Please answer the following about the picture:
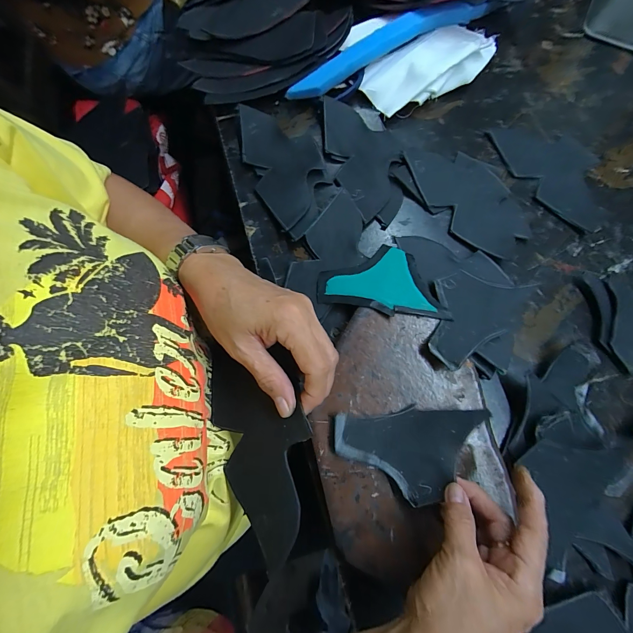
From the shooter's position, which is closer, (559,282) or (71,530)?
(71,530)

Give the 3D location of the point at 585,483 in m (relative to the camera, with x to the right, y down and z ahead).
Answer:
(0.259, 0.161, 0.291)

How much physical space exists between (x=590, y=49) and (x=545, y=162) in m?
0.195

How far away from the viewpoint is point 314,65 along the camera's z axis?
0.383 metres

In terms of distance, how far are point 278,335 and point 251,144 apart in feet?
0.961

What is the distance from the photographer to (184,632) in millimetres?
416

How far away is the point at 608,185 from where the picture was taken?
37.1 cm

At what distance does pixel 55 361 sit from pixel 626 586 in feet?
1.616

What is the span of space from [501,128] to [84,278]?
0.486 meters

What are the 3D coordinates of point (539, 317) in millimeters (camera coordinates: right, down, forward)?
(251, 1, 340)

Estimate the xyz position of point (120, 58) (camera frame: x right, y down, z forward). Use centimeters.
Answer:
(-37.0, -48.8, 57.1)

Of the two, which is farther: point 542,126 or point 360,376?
point 542,126

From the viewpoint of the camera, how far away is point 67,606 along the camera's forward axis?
4.98 inches

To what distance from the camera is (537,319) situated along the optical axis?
338 millimetres

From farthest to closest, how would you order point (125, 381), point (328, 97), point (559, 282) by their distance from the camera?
point (328, 97) → point (559, 282) → point (125, 381)

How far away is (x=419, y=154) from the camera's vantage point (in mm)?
371

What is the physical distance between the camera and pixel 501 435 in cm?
31.4

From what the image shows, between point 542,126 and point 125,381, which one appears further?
point 542,126

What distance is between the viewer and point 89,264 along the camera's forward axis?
183 millimetres

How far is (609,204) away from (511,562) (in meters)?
0.407

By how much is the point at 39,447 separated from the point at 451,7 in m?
0.595

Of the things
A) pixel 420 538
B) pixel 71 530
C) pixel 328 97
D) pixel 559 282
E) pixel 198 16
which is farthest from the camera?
pixel 198 16

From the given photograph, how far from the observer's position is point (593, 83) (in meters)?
0.398
